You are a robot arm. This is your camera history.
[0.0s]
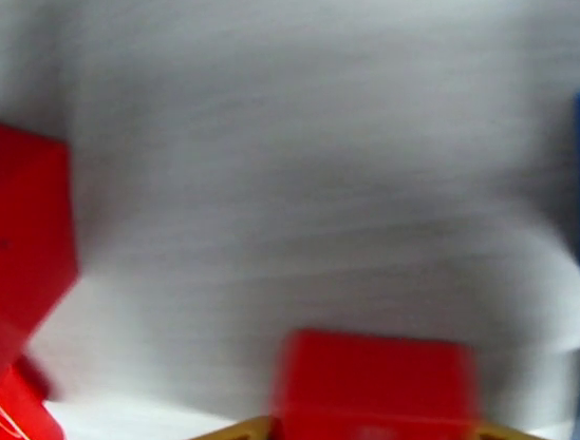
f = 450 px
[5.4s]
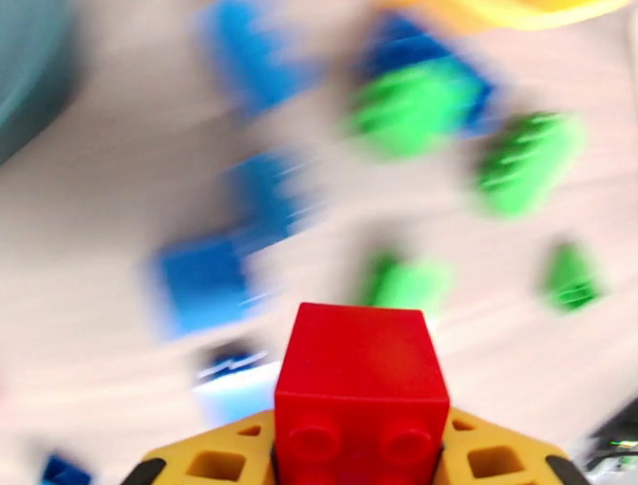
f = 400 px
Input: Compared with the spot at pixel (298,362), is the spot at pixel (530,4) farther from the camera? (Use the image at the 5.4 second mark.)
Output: Yes.
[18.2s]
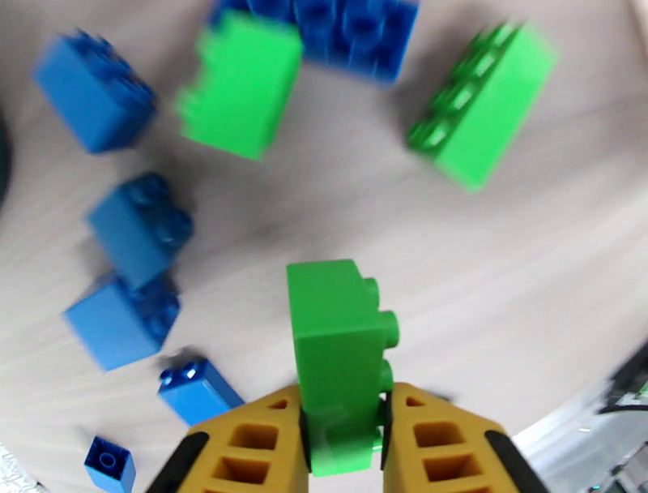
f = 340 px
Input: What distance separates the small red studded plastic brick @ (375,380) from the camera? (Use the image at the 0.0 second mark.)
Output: 2.7 inches.
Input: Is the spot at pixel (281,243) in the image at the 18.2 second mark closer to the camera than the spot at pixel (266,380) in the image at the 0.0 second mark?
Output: No.
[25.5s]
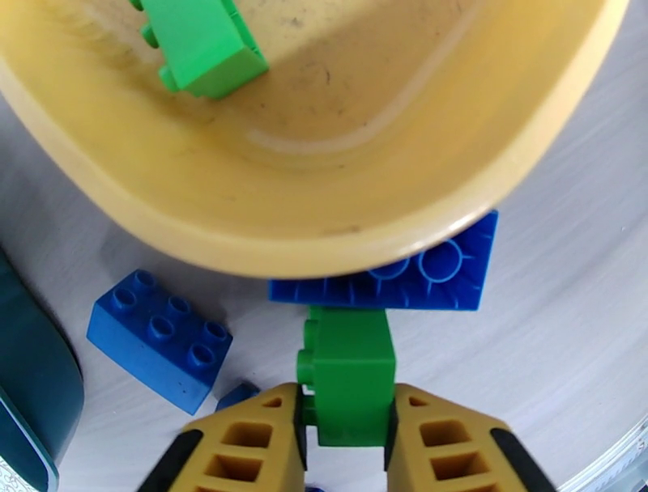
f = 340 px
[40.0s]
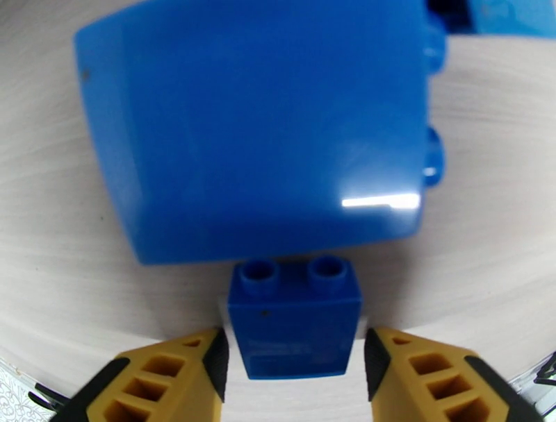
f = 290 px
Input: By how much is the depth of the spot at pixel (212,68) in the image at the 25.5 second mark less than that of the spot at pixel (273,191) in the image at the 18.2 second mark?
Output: 2.4 inches.
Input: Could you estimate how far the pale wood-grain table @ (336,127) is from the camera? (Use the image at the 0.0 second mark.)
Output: 2.4 inches.
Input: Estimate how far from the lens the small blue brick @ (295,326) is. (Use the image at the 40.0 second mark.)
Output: 2.6 inches.
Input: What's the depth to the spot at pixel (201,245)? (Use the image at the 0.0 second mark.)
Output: 2.9 inches.
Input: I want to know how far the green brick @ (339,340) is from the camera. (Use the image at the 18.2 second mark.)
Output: 2.7 inches.
